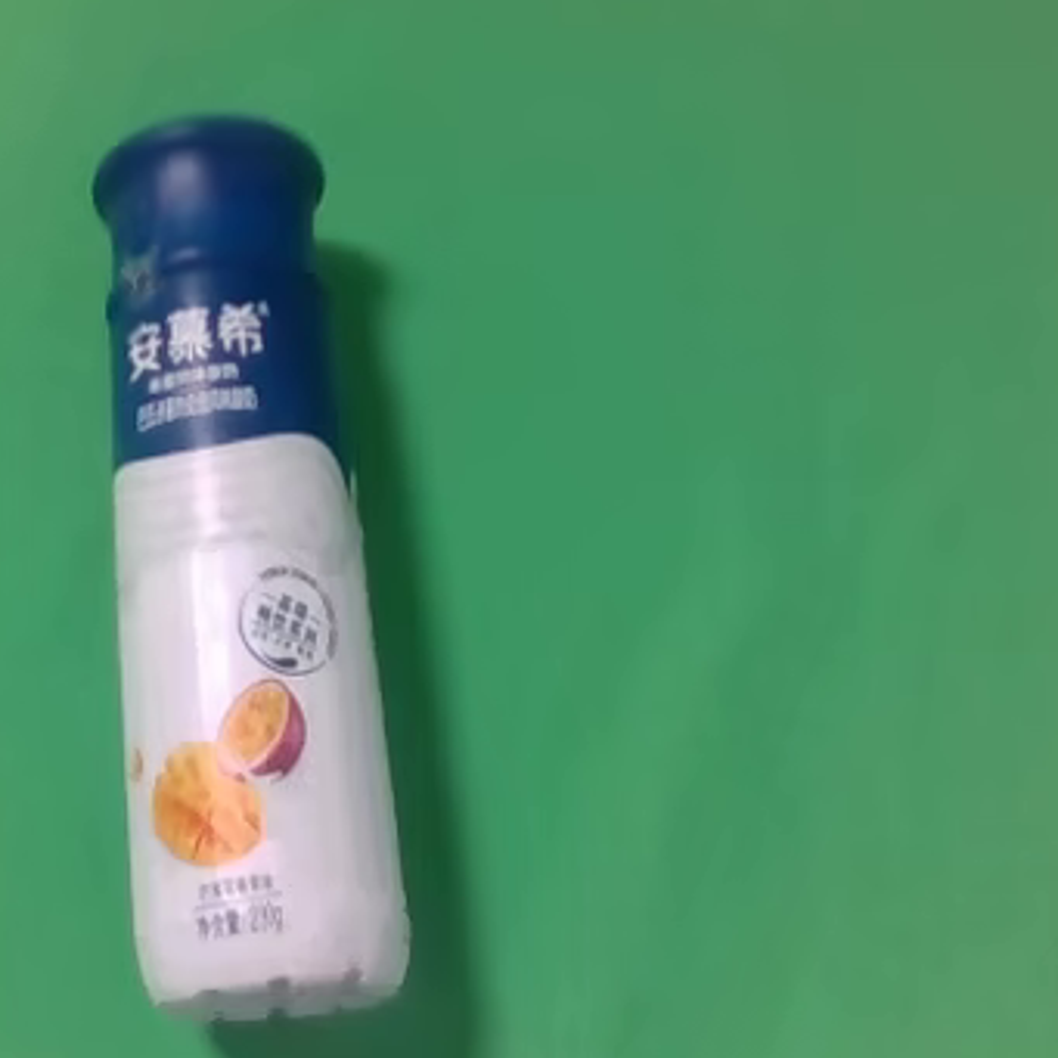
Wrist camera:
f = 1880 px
Query: how long the bottle @ column 262, row 836 is?
[1] 3 inches
[2] 2 inches
[3] 7 inches
Result: 3
Query: How wide does the hand have to open to take the bottle @ column 262, row 836?
[1] 2 inches
[2] 3 inches
Result: 1
Query: What's the distance to the bottle @ column 262, row 836 from the camera position?
[1] 41 inches
[2] 7 inches
[3] 13 inches
[4] 23 inches
Result: 3
